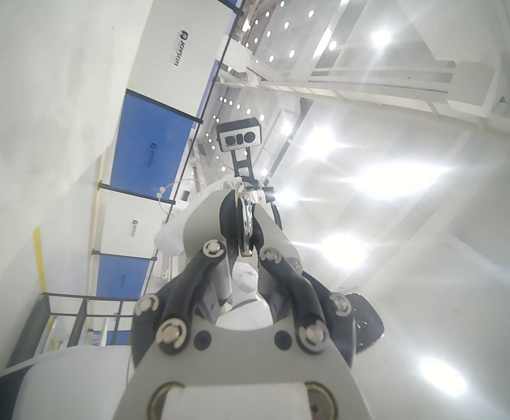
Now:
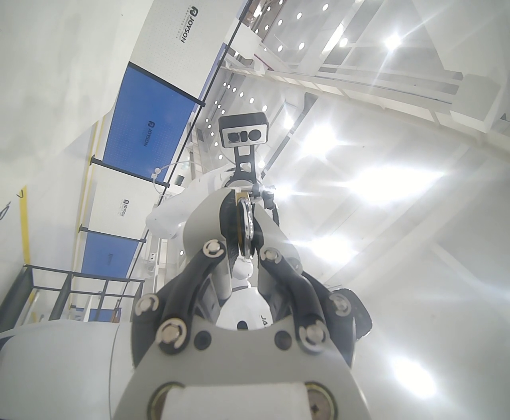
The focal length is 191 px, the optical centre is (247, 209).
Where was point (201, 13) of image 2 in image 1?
[191, 36]
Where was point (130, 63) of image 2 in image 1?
[127, 89]
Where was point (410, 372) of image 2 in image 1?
[438, 370]
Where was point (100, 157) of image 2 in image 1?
[107, 182]
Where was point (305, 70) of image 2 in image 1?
[298, 77]
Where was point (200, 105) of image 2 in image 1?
[198, 123]
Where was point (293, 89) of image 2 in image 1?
[288, 96]
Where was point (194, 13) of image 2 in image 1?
[184, 37]
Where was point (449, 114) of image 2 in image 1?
[446, 103]
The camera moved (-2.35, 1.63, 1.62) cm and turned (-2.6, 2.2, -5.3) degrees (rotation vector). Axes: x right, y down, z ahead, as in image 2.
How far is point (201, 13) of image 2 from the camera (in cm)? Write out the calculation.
Same point in image 1: (191, 36)
Lens distortion: too large to triangulate
Depth by eye ≈ 207.4 cm
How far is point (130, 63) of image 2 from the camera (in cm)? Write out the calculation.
Same point in image 1: (127, 89)
Lens distortion: too large to triangulate
Depth by eye ≈ 222.9 cm
